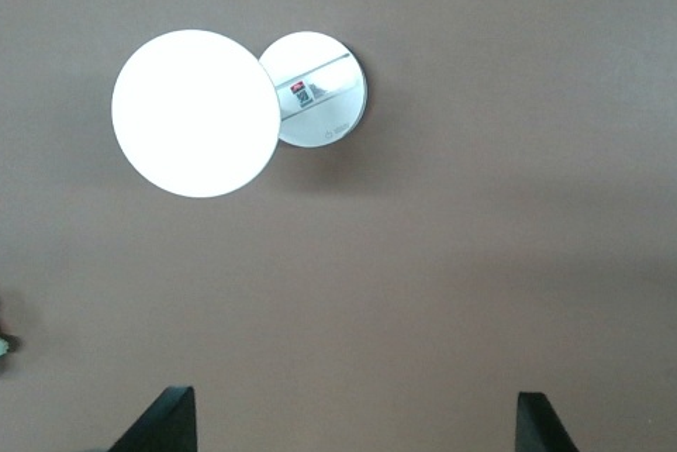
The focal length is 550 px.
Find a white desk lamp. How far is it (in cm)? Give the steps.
Location: (200, 111)
Edge pixels: (237, 187), (240, 45)
Size in pixels = √((240 − 237)² + (187 − 45)²) = 142 px
Physical size ≈ 10.0 cm
Depth = focal length × physical size ÷ size in pixels = 550 × 10.0 ÷ 142 = 38.7 cm
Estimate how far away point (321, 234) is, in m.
0.629
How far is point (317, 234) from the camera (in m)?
0.629
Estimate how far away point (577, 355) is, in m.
0.646
